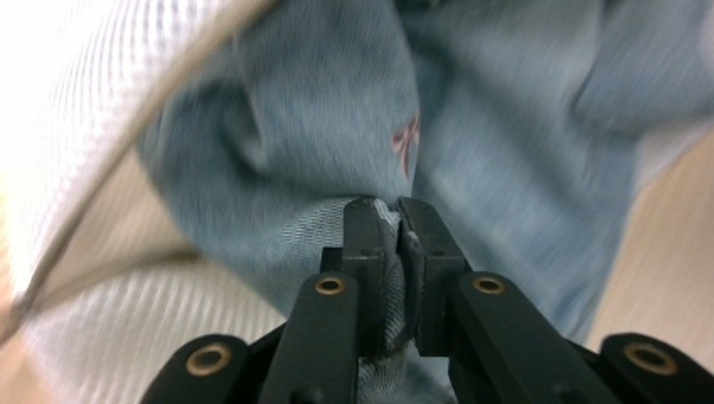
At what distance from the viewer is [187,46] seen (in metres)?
0.077

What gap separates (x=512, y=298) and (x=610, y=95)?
9.8 cm

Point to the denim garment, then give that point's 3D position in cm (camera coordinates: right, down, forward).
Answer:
[506,127], at (4.9, -2.5, 12.1)

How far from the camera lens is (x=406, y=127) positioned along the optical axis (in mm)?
95

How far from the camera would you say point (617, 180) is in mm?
131

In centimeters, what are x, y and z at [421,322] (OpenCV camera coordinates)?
(1.3, 2.4, 7.4)

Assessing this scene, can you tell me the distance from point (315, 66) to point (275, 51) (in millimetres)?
10

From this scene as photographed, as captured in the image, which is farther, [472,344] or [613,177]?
[613,177]

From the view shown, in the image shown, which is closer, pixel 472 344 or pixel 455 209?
pixel 472 344

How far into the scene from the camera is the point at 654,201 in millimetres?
145

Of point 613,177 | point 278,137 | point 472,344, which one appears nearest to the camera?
point 472,344

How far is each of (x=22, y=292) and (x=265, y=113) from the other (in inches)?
3.47

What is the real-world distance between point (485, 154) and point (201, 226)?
0.295 feet

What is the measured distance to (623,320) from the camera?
127mm

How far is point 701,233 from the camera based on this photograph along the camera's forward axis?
0.143 meters

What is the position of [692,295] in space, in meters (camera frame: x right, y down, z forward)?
(0.125, 0.035, 0.135)

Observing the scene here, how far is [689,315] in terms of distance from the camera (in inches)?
5.20

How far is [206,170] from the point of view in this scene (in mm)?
96
